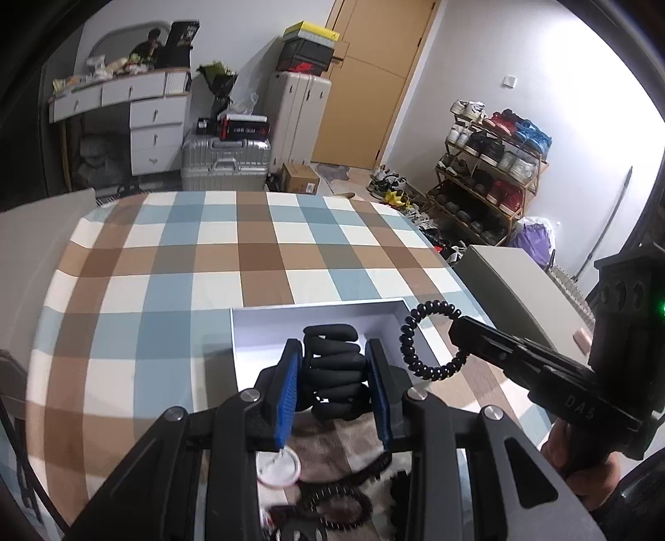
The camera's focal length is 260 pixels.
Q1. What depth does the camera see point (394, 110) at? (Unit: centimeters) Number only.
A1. 193.8

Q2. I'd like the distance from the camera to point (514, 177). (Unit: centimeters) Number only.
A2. 104.0

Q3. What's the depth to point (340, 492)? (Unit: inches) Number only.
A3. 6.0

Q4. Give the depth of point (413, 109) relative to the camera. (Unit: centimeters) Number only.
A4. 187.2

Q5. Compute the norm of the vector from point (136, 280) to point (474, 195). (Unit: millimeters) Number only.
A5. 1638

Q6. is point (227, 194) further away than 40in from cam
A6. nope

